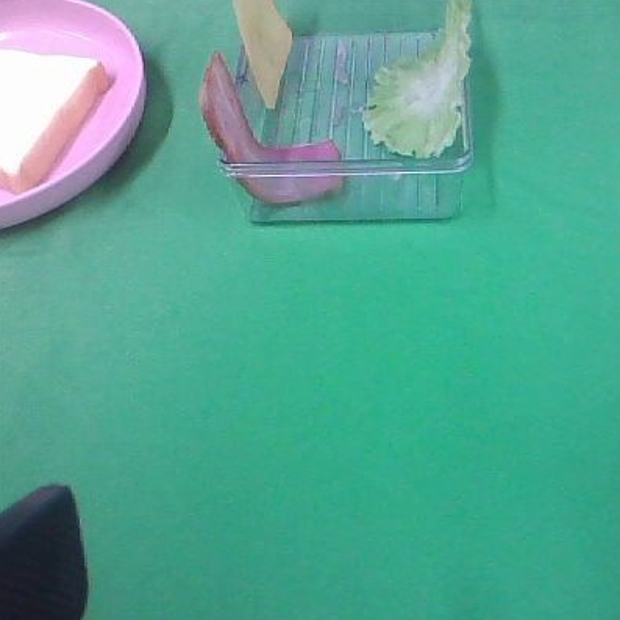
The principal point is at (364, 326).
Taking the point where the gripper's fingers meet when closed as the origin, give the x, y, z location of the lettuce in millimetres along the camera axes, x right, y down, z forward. (33, -175, 371)
